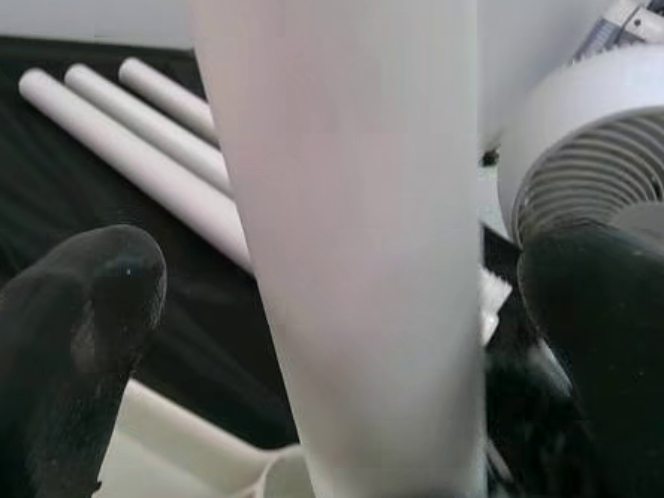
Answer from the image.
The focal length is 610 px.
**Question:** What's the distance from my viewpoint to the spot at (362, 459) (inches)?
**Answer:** Approx. 3.9 in.

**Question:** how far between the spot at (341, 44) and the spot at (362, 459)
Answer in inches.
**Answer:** Approx. 2.6 in.

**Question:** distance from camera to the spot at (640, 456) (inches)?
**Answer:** Approx. 3.1 in.

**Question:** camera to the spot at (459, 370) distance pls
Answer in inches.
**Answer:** Approx. 3.7 in.

